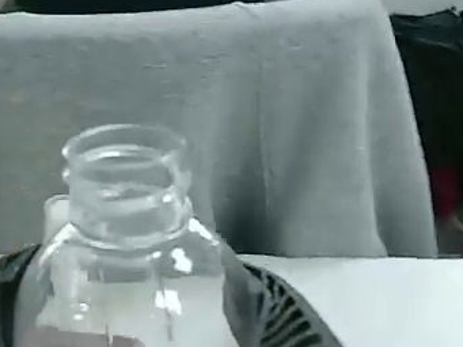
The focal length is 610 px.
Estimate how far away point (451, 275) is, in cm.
54.0
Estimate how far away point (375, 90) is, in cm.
50.9
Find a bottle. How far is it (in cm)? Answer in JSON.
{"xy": [124, 335], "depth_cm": 11.1}
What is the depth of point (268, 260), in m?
0.558
